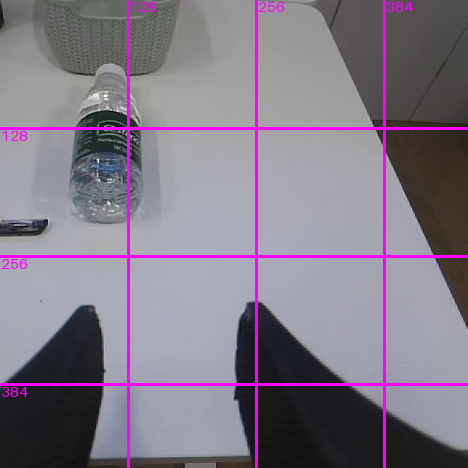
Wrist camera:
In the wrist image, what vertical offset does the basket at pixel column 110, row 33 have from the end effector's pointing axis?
3.9 cm up
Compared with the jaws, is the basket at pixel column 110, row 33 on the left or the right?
left
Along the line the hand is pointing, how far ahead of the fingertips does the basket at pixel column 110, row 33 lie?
43.1 cm
